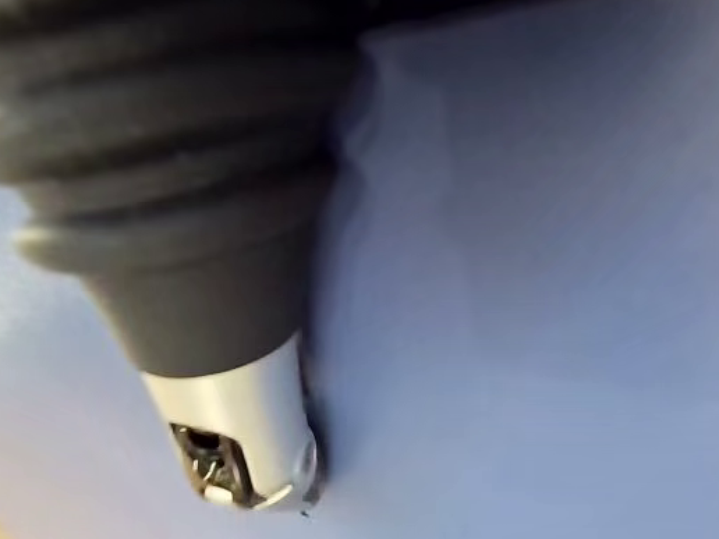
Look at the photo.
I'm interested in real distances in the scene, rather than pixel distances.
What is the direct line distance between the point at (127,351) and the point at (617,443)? around 3.6 inches
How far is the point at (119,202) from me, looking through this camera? around 2.4 inches
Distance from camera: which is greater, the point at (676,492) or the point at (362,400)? the point at (362,400)
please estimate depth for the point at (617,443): around 2.8 inches
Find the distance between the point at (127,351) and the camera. around 3.2 inches
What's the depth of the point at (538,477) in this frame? around 3.1 inches
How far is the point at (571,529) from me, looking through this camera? around 3.4 inches
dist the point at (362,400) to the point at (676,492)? around 2.3 inches
